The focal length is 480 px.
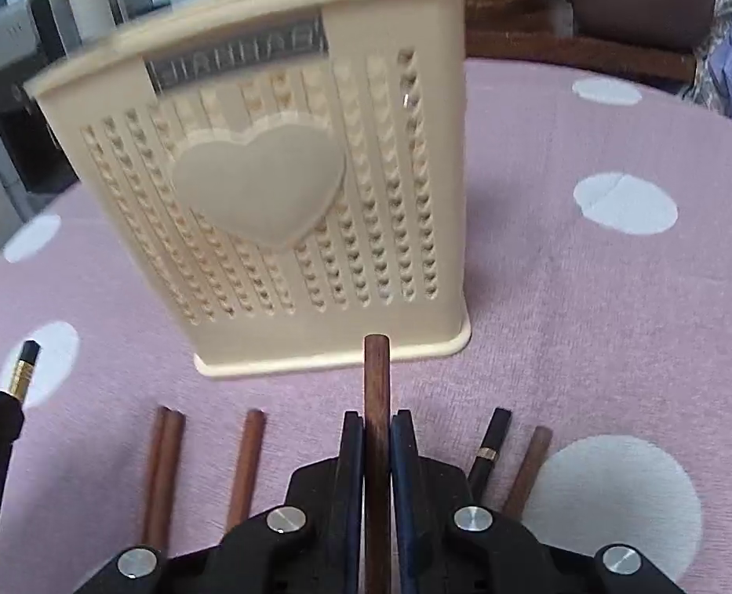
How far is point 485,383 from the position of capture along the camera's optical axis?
199mm

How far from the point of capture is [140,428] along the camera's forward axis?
0.209 meters

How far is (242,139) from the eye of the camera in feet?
0.450

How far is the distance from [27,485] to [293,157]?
0.213m

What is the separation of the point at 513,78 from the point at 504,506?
42.6 centimetres

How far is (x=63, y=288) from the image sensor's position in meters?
0.309

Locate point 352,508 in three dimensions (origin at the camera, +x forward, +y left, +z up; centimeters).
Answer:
(8.9, 0.3, -4.2)

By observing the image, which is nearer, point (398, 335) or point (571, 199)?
point (398, 335)

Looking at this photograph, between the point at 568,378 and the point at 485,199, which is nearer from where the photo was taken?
the point at 568,378

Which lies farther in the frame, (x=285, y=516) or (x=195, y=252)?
(x=195, y=252)

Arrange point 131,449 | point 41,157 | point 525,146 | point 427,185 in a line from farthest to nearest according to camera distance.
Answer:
1. point 41,157
2. point 525,146
3. point 131,449
4. point 427,185

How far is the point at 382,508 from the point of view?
0.115 m

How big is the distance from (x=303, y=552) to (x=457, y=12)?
132mm

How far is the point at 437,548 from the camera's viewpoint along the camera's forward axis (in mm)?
72

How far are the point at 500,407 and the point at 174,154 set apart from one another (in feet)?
0.508

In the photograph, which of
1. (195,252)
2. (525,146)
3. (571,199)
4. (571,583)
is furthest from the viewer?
(525,146)

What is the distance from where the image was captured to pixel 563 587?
61mm

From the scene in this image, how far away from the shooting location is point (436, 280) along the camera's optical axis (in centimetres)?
18.5

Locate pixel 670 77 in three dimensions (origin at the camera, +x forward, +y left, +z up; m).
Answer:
(0.517, -0.417, 0.306)

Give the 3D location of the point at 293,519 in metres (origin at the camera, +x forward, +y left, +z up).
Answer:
(0.080, 0.013, -0.040)

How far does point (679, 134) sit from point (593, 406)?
0.290 meters

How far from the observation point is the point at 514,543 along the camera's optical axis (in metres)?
0.068

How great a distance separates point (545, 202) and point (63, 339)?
0.320 metres
